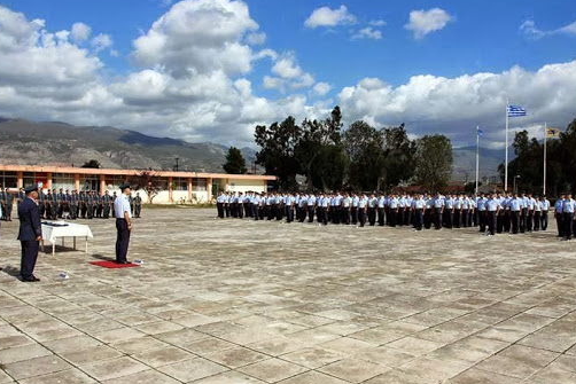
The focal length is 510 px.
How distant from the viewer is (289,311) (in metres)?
6.36

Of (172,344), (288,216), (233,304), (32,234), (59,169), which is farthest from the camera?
(59,169)

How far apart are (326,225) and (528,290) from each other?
15.0 meters

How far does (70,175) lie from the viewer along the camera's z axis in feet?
166

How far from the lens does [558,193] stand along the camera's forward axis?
57.0 m

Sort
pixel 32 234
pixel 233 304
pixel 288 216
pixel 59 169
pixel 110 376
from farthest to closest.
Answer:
pixel 59 169
pixel 288 216
pixel 32 234
pixel 233 304
pixel 110 376

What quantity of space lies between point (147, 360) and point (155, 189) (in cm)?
5039

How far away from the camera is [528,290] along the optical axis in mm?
7658

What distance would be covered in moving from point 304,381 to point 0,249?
1124 centimetres

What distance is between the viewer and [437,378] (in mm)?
4047

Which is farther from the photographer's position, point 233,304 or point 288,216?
point 288,216

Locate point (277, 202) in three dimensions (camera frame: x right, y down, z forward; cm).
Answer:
(-54, 53, 2588)

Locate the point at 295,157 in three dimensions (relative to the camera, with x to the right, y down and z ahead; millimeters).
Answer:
(1017, -4546, 67565)

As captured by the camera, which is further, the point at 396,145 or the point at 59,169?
the point at 396,145

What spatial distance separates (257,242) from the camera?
14788 mm

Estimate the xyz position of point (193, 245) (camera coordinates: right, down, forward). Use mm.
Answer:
(-2540, 1455, 13839)

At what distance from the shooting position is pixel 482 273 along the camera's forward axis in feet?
30.4

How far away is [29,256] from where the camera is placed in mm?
8348

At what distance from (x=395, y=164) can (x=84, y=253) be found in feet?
178

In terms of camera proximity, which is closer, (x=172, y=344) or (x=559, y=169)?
(x=172, y=344)

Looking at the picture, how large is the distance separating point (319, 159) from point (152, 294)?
57938 mm

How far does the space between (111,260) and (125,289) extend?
3200mm

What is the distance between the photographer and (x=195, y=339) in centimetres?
518
